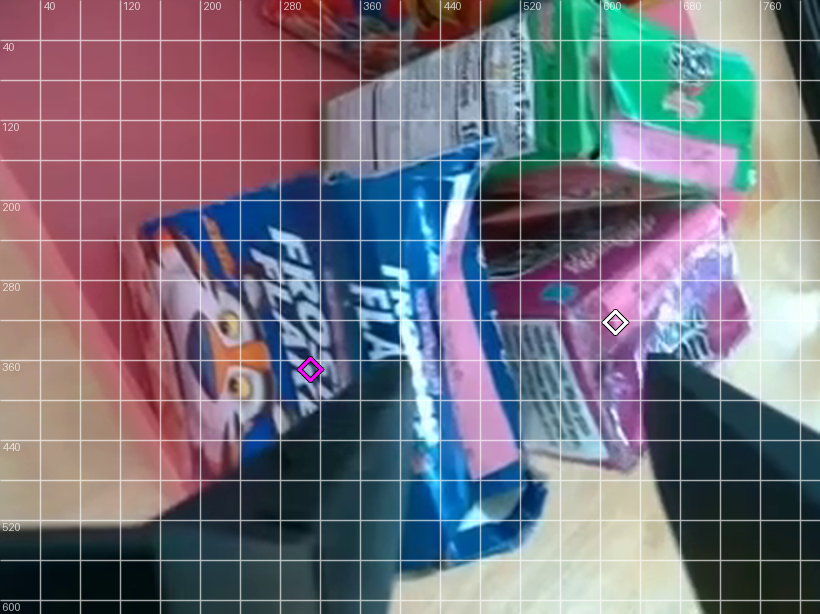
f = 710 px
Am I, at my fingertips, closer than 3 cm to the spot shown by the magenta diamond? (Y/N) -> N
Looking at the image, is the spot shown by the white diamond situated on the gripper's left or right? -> right
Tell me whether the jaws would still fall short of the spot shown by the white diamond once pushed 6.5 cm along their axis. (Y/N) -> N
